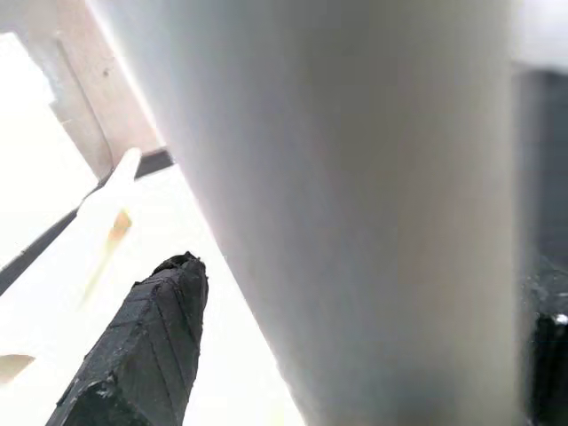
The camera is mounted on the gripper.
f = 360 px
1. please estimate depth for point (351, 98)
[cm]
4.3 centimetres
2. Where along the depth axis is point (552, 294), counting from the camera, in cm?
6.2 centimetres
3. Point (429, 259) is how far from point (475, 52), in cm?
2.8 centimetres
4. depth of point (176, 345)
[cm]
7.5 centimetres
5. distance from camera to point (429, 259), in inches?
2.1 inches
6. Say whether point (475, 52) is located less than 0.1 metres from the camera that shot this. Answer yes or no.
yes
